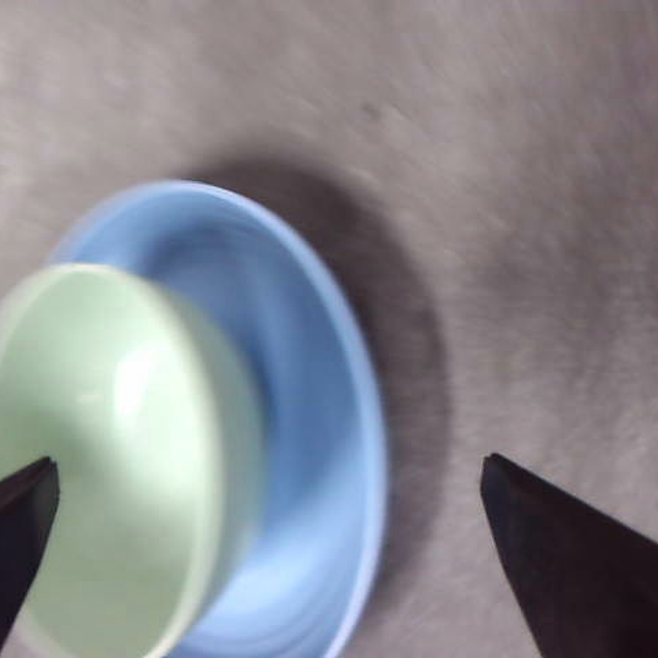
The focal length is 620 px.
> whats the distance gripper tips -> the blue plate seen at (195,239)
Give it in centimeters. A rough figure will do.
about 15 centimeters
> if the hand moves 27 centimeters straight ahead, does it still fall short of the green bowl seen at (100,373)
no
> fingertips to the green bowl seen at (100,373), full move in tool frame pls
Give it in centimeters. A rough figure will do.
7 centimeters to the left; 4 centimeters down; 13 centimeters forward
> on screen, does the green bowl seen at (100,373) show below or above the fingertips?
above
